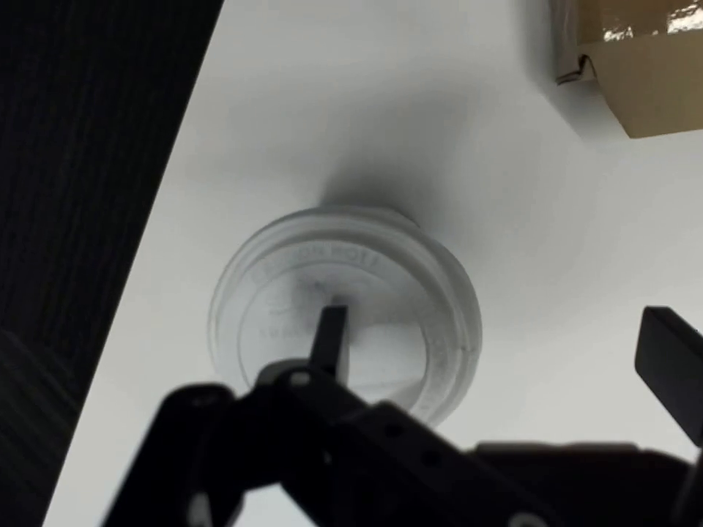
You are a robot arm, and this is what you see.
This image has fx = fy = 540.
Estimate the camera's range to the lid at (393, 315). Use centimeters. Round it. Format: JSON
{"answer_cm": 17}

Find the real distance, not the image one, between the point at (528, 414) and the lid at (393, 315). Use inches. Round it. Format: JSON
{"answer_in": 7}

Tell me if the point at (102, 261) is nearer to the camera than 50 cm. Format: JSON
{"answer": false}

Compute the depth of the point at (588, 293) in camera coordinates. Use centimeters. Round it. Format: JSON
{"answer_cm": 29}

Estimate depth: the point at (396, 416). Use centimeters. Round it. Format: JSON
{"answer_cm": 10}

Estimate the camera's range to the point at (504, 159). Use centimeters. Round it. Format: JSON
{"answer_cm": 27}

